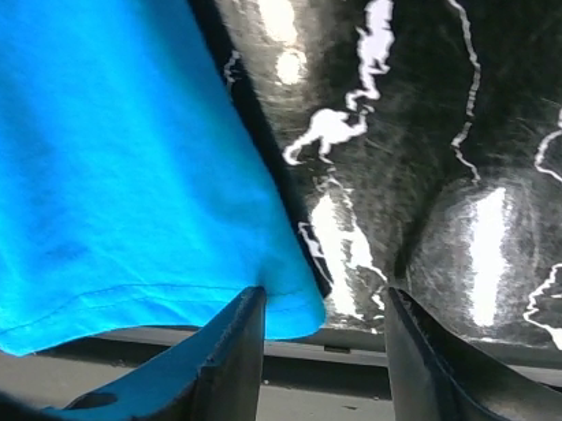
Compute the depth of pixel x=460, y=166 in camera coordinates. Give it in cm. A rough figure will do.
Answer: 12 centimetres
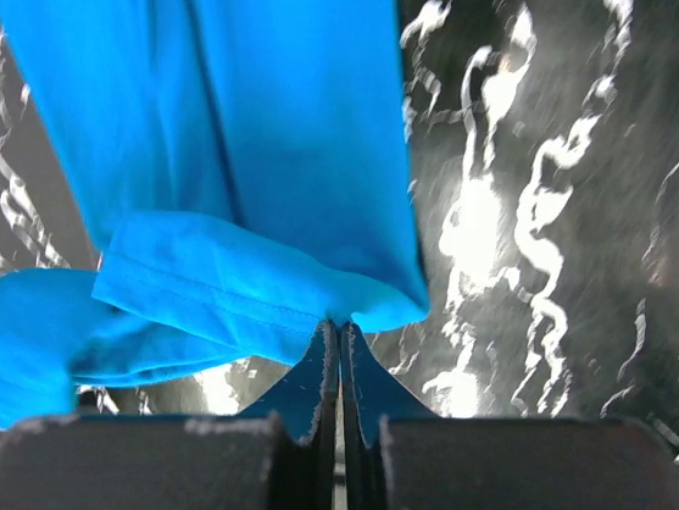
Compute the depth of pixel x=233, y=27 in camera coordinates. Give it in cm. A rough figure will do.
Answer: 23 centimetres
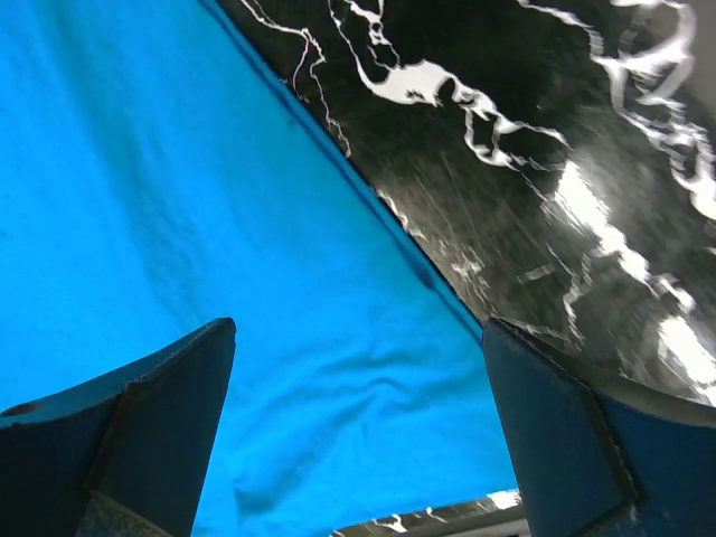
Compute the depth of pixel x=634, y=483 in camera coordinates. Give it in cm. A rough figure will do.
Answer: 7 centimetres
